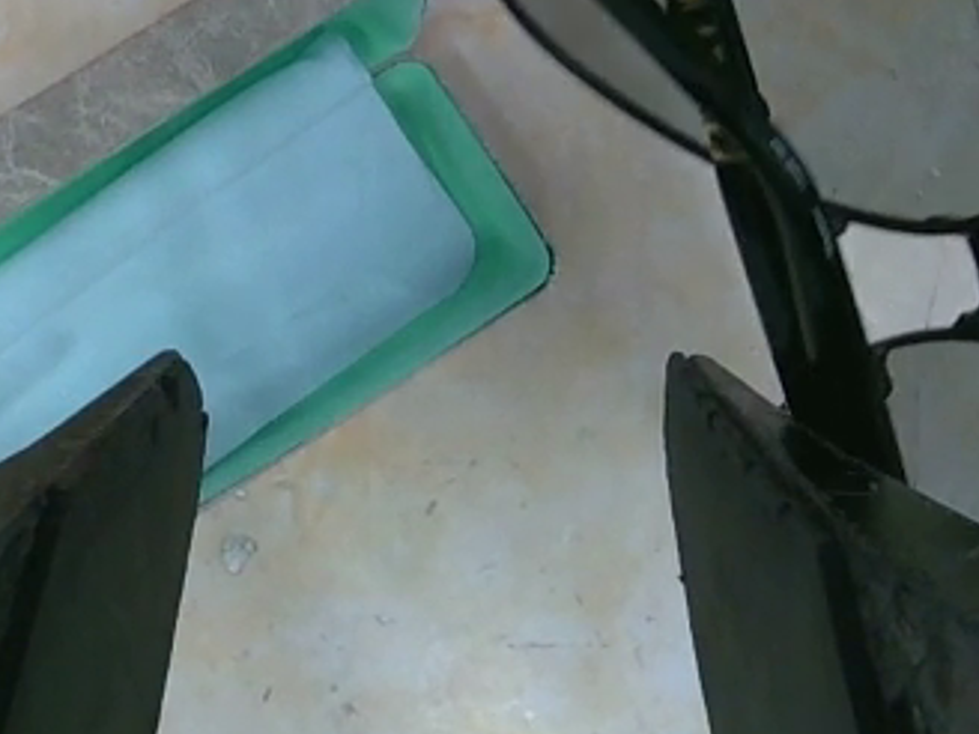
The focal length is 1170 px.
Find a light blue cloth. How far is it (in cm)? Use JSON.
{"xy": [288, 234], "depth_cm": 27.9}
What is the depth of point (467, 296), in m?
0.284
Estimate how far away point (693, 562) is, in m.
0.133
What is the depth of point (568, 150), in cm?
29.4
